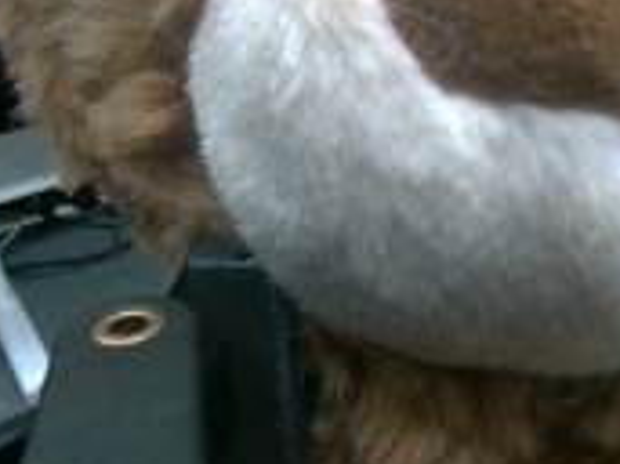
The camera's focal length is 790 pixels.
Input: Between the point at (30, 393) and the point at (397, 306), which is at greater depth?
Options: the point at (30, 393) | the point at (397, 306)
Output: the point at (30, 393)
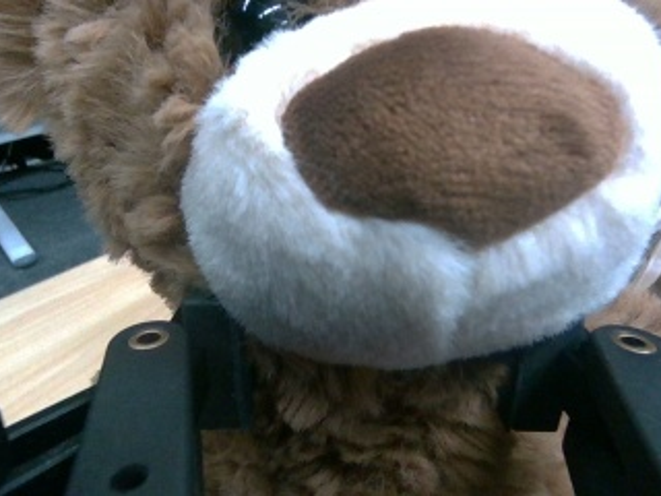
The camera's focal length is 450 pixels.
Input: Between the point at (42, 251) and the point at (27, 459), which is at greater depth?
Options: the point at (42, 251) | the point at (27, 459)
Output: the point at (42, 251)
